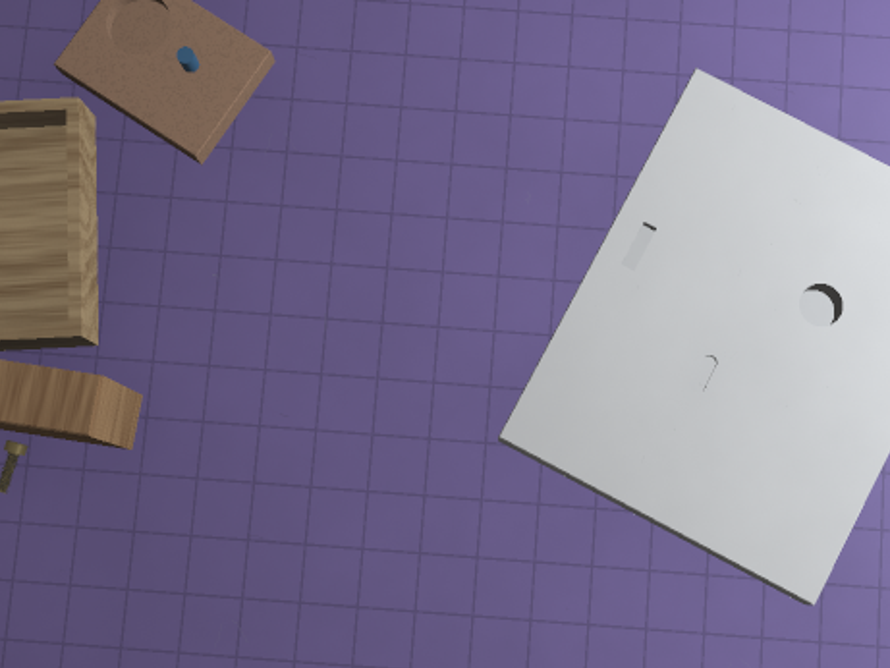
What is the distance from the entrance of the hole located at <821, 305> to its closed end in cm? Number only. 1.5
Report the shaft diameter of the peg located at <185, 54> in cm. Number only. 0.8
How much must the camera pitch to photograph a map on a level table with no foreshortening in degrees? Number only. 9
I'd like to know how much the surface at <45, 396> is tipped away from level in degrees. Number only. 0
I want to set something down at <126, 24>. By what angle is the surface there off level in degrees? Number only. 1
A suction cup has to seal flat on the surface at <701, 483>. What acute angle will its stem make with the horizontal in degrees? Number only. 90
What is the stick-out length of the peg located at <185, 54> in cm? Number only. 1.2
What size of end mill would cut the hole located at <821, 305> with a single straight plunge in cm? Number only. 1.9
